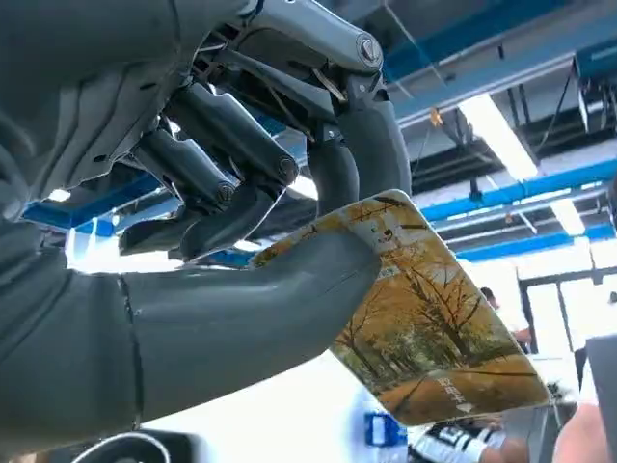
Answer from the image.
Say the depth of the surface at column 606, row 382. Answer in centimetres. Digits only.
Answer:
29.2
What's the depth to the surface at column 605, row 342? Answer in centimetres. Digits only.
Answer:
29.3
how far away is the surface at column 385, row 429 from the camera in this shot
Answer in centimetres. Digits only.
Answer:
55.3
